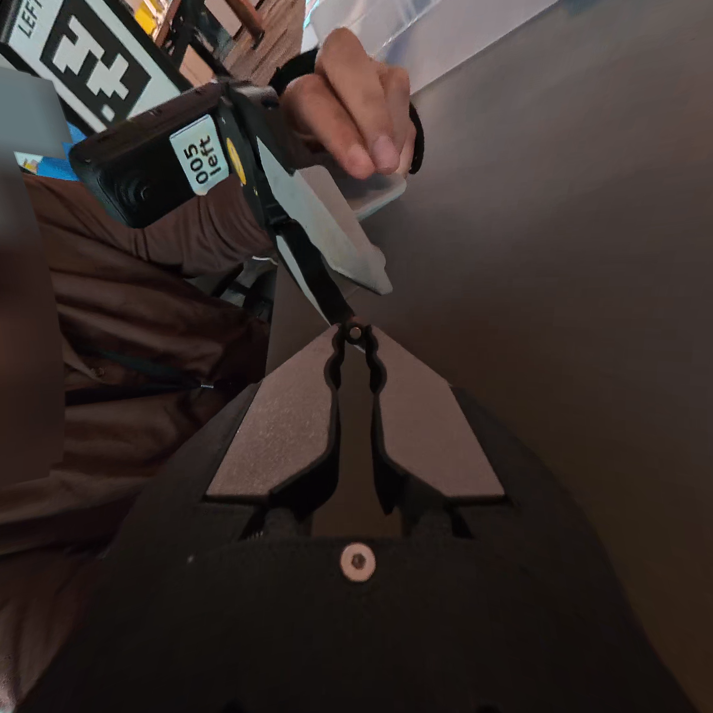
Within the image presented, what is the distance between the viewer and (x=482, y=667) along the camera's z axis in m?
0.040

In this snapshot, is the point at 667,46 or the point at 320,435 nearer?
the point at 320,435

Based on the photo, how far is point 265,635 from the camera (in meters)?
0.042

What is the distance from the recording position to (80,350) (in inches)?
13.11

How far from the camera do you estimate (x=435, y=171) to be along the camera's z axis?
9.71 inches

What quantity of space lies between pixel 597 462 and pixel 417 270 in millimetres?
158

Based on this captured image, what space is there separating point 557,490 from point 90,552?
401 millimetres

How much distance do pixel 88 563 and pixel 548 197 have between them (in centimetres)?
47.1

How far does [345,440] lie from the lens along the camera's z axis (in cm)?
22.0

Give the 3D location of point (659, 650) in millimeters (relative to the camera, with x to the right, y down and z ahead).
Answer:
(110, 107, 109)

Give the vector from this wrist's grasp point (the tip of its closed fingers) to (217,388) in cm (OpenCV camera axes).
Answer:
(-18.9, 5.8, 25.4)

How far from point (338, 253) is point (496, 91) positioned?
22.5 centimetres

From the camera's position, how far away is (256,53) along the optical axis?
3.556 metres

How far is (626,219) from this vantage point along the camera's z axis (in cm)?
15.5

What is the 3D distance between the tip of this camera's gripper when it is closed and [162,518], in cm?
11.1

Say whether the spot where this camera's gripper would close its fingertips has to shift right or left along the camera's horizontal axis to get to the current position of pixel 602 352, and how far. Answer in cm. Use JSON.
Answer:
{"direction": "right", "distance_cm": 11.9}

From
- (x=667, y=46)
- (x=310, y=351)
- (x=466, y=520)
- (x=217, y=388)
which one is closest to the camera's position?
(x=466, y=520)

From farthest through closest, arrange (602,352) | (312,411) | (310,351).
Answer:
(602,352)
(310,351)
(312,411)

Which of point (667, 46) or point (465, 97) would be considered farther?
point (465, 97)

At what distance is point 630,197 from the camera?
0.517 feet

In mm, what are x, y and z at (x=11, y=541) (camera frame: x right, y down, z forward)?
(-286, 154, 248)

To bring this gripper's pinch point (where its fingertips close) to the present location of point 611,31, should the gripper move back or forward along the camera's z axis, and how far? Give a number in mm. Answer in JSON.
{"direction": "forward", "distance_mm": 38}

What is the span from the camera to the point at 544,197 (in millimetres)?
185

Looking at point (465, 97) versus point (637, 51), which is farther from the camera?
point (465, 97)

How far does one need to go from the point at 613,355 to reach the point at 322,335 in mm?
138

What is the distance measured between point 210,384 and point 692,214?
45.2cm

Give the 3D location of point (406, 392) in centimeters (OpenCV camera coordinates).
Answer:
(1.5, 1.1, 9.3)
